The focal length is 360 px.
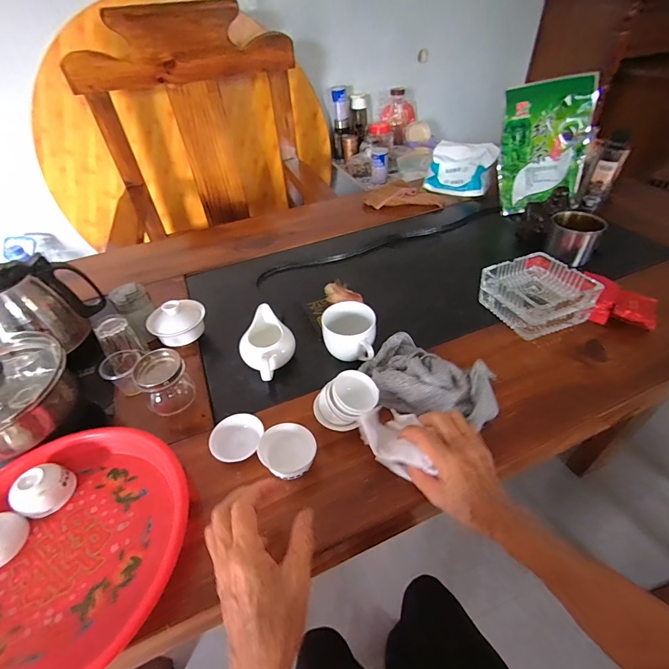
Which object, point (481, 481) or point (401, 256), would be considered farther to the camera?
point (401, 256)

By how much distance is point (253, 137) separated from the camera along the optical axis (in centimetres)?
150.5

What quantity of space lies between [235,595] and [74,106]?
169.2 centimetres

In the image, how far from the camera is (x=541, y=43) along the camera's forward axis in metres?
1.818

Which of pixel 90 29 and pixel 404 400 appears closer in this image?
pixel 404 400

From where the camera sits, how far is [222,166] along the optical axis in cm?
137.8

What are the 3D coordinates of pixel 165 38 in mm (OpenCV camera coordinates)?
(-524, -915, 1115)

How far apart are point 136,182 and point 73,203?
0.362 metres

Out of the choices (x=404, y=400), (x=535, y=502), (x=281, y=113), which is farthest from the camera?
(x=281, y=113)

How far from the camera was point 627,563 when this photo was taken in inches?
40.27

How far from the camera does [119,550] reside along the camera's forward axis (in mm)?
364

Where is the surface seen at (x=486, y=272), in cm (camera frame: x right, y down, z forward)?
(23.5, -9.5, 55.6)

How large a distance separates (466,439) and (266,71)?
1.386m

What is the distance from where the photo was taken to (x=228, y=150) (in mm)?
1353

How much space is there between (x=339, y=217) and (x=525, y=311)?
0.525 meters

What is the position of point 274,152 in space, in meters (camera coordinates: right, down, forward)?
(-0.258, -0.776, 1.536)

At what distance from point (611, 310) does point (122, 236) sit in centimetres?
147.5

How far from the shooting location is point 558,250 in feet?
2.203

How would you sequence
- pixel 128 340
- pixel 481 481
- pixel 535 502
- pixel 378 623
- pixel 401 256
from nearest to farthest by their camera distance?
pixel 481 481, pixel 128 340, pixel 401 256, pixel 378 623, pixel 535 502

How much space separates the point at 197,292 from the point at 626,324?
723 millimetres

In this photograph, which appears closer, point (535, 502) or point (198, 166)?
point (535, 502)

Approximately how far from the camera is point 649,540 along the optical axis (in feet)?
3.275

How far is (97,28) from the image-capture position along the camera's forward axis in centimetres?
120.8
